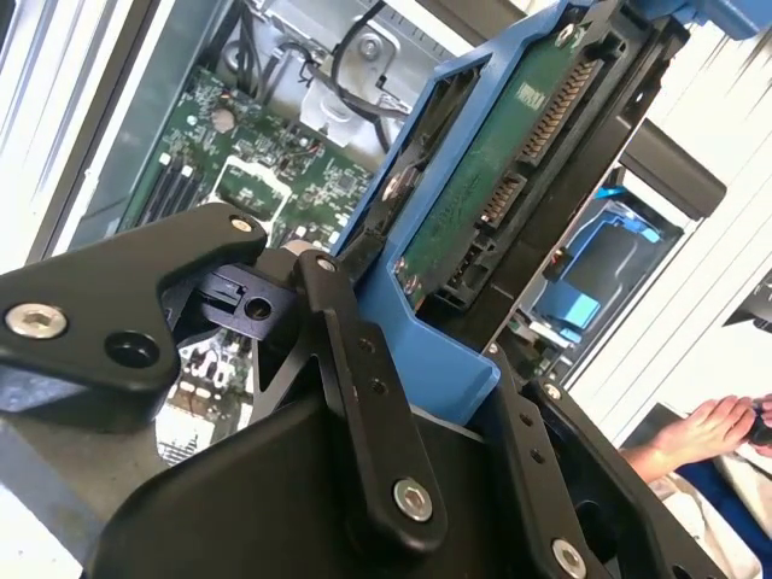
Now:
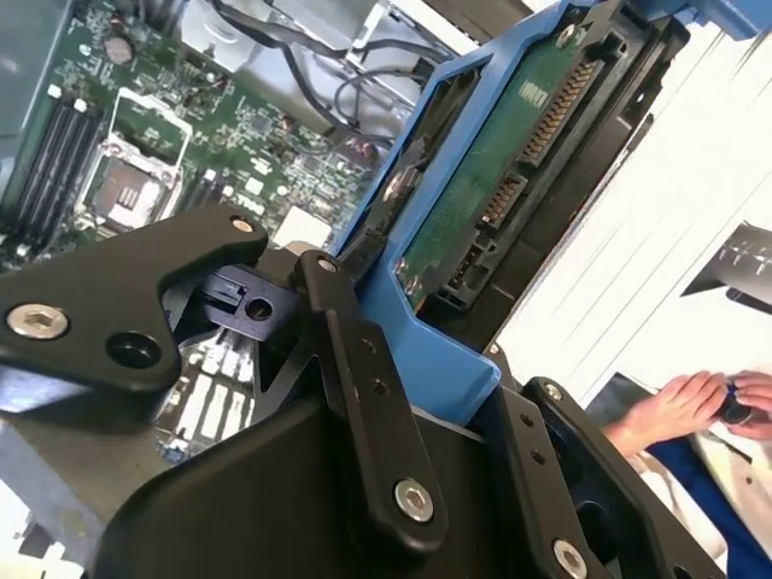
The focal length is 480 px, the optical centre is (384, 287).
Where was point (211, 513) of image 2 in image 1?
on the gripper
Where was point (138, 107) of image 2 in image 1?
[236, 171]
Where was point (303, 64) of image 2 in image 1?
[387, 128]
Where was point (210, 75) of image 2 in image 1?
[303, 140]
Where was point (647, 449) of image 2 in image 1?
[676, 470]
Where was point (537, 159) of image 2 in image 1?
moved
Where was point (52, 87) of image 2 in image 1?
[163, 155]
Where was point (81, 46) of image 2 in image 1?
[189, 117]
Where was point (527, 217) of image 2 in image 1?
moved
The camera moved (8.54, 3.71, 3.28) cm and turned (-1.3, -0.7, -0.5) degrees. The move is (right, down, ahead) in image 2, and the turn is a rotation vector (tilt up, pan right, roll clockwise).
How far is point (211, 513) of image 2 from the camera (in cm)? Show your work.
In image 1: it moves with the camera, so can't triangulate
Depth ~ 5.8 cm
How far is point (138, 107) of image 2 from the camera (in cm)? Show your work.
In image 1: (236, 171)
Lens distortion: small
With the camera's turn undone = (236, 171) rotated by (1.3, 0.7, 0.5) degrees = (243, 159)
Shift in x = 243 - 138 = 105 px
Pixels from centre = 243 - 384 = -141 px
Depth = (focal length * move right - pixels from centre * move ahead) / shift = (480 * 8.54 - (-141) * 3.28) / 105 = (4099.2 - (-462.48)) / 105 = 4561.68 / 105 = 43.4 cm
